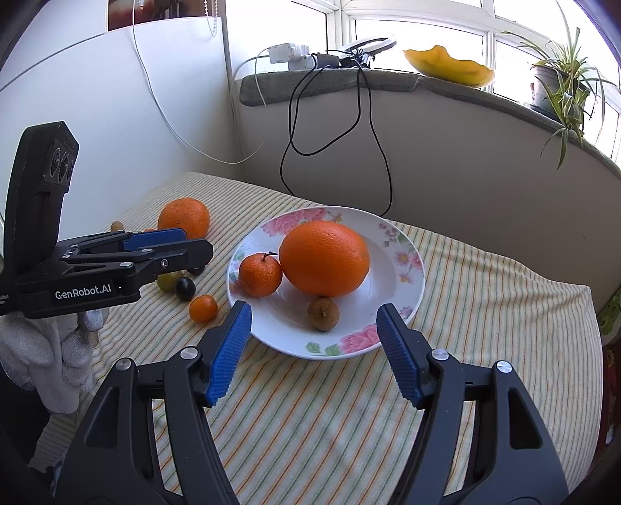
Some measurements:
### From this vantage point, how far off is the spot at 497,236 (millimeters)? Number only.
384

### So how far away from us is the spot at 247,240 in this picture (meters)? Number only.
0.235

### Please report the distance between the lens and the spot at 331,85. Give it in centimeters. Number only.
38.1

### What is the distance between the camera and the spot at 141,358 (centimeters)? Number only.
16.1

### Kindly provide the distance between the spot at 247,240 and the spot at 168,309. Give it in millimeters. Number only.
112

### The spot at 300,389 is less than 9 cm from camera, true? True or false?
false

